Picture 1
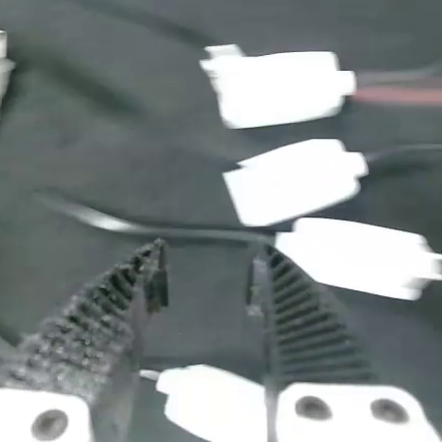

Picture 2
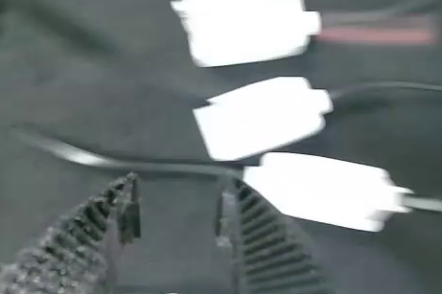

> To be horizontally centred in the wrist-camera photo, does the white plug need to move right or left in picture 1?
Left
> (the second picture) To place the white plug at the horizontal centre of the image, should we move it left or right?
Left
